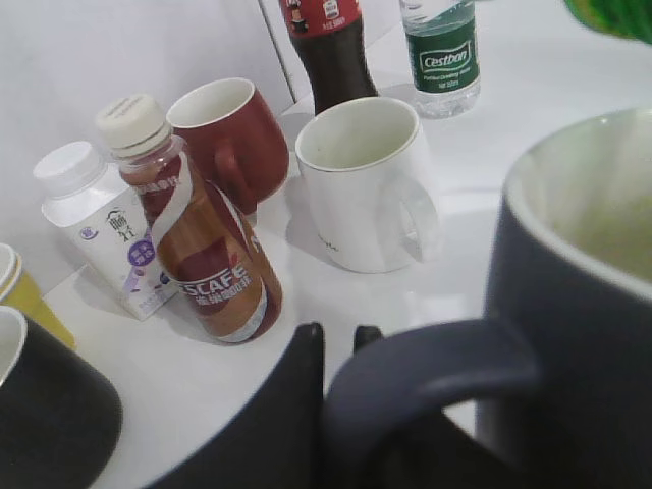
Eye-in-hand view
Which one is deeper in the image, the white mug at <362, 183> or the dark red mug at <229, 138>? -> The dark red mug.
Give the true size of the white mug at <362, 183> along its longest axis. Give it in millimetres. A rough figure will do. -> 120mm.
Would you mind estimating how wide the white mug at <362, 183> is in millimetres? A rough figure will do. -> 78mm.
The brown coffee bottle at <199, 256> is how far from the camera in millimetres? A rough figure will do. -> 277mm.
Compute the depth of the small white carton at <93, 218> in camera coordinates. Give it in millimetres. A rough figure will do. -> 317mm.
